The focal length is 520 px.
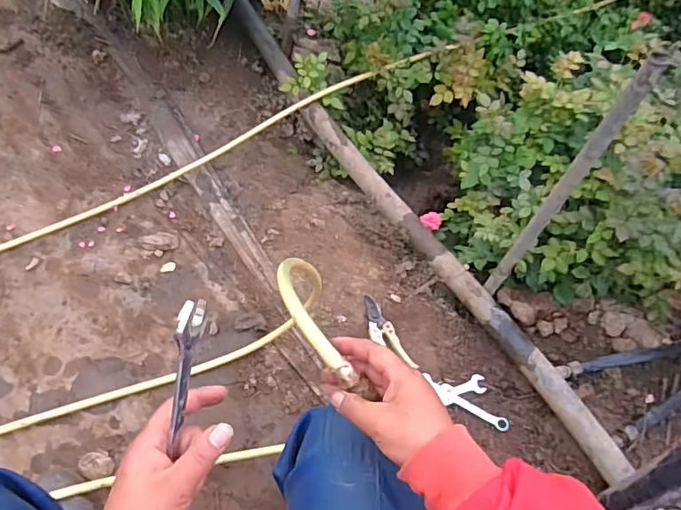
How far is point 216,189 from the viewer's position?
1.183 metres

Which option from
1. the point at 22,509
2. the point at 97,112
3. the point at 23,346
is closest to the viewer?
the point at 22,509

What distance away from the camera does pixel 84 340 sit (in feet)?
3.144

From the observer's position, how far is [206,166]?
1208 millimetres

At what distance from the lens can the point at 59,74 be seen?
4.358 ft

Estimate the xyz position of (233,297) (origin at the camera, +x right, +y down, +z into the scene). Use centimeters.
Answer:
(-22.5, 8.9, 106.4)

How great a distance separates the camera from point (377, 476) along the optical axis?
467mm

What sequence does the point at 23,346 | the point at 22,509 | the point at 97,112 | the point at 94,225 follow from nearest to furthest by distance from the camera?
the point at 22,509 < the point at 23,346 < the point at 94,225 < the point at 97,112

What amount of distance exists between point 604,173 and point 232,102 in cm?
87.4

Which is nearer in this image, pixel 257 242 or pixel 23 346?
pixel 23 346

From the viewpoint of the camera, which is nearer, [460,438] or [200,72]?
[460,438]

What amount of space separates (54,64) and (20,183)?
0.421 m

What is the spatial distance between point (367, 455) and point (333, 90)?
1.020 metres

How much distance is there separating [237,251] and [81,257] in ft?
1.080

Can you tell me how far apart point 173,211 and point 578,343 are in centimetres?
89.3

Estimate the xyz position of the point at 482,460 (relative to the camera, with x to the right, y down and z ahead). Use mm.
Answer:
(102, 149, 381)

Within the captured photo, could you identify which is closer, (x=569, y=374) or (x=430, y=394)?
(x=430, y=394)

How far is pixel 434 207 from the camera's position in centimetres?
158.9

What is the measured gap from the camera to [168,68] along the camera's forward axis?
4.408 ft

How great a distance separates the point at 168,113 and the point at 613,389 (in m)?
1.162

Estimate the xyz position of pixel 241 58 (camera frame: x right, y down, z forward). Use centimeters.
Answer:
(-27.2, -53.7, 138.9)

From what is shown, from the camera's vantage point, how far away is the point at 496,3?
1.457 meters

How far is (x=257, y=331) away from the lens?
103.0cm
